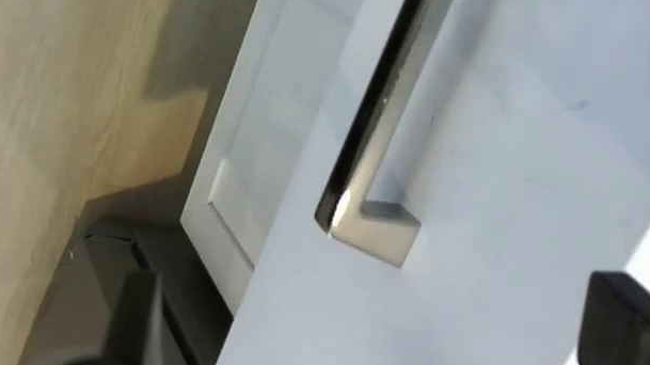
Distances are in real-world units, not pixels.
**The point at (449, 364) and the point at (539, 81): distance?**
Roughly 194 mm

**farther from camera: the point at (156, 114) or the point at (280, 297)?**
The point at (156, 114)

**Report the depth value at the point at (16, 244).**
Roughly 1002 mm

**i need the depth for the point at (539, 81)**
Roughly 512 mm

